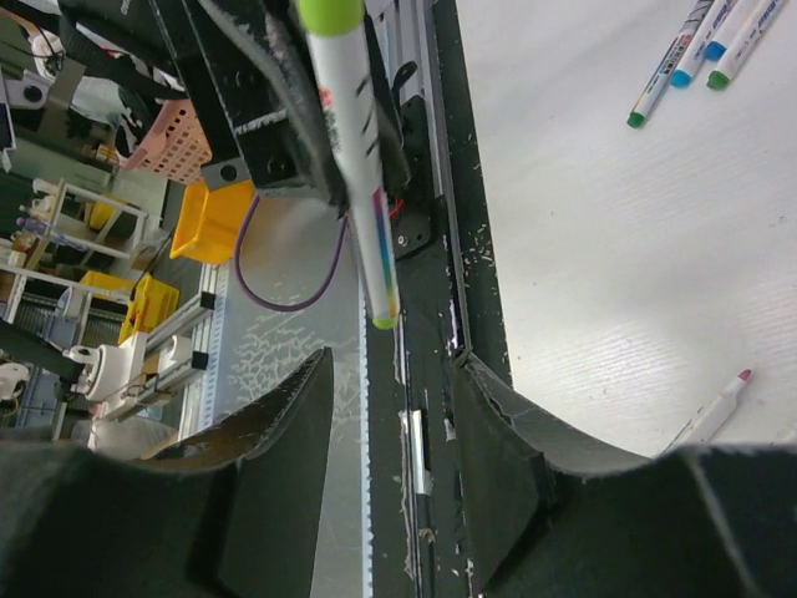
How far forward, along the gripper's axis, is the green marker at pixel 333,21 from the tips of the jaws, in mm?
8 millimeters
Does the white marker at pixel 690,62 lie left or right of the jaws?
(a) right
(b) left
(a)
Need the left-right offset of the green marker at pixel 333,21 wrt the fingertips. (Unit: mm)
Left: 9 millimeters
